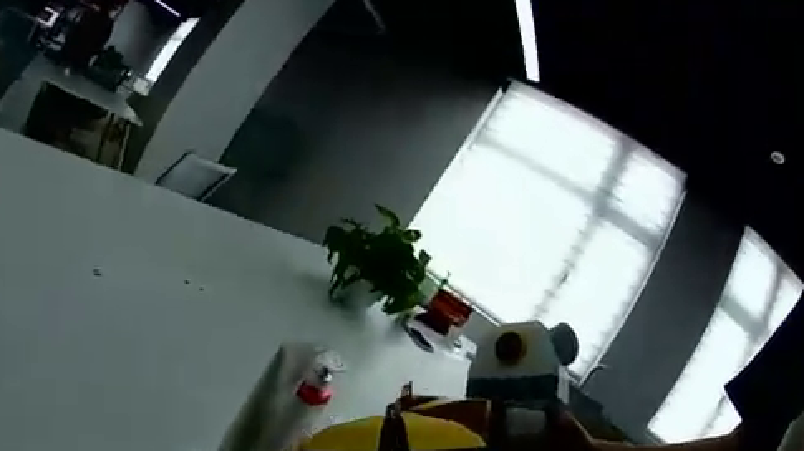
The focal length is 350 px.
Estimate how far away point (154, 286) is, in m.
0.53
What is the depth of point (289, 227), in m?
3.14
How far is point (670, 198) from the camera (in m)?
1.99
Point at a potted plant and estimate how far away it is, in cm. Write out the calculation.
Location: (378, 264)
Opposite edges: (327, 248), (426, 268)
Size in pixels = sqrt((426 - 327)**2 + (268 - 248)**2) = 101 px
Physical size ~ 34.4 cm
Distance from the camera = focal length * physical size / size in pixels = 350 * 34.4 / 101 = 119.2 cm
